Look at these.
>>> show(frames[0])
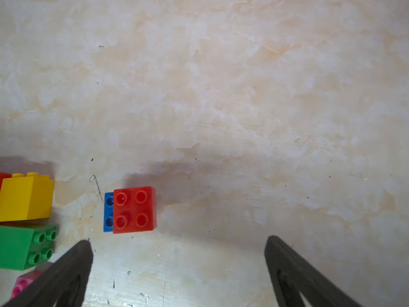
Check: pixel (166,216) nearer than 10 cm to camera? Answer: no
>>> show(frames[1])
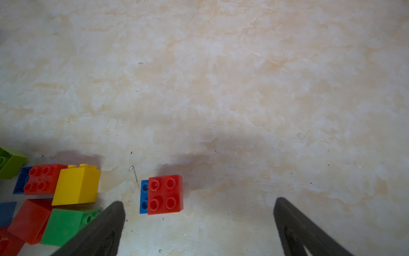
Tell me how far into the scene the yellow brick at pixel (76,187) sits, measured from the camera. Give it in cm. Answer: 18.5 cm
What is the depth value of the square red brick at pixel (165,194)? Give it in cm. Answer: 15.6 cm
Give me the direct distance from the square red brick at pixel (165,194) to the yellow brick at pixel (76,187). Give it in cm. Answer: 11.9 cm
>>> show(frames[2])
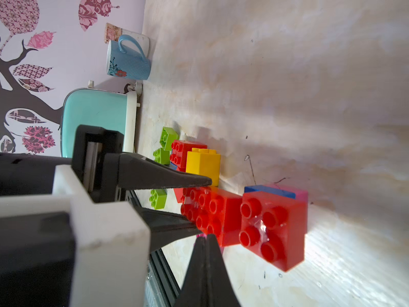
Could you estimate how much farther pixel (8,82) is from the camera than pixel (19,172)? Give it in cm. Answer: 38.7 cm
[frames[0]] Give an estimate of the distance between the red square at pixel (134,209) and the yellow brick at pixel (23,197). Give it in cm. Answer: 11.9 cm
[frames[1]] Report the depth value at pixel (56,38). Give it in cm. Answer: 31.8 cm
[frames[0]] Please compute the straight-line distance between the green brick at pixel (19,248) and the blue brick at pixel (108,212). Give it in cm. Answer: 8.6 cm
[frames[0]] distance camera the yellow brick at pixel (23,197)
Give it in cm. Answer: 15.3 cm
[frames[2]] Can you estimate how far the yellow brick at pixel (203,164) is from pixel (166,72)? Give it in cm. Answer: 27.0 cm
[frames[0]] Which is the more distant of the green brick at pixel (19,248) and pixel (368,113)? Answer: pixel (368,113)
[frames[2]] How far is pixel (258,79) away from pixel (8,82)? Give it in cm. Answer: 71.5 cm
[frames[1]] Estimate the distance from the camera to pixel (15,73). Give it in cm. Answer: 29.0 cm
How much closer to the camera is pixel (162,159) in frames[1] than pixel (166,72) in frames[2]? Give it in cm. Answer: 16.1 cm
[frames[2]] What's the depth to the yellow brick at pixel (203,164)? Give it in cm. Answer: 20.8 cm
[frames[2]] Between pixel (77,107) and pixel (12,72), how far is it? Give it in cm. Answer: 24.4 cm
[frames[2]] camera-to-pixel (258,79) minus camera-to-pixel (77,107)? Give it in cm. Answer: -28.7 cm
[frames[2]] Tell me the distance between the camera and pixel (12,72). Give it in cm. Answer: 49.9 cm
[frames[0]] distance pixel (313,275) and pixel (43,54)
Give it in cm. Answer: 35.8 cm
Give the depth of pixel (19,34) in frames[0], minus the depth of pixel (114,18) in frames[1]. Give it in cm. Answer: -10.1 cm
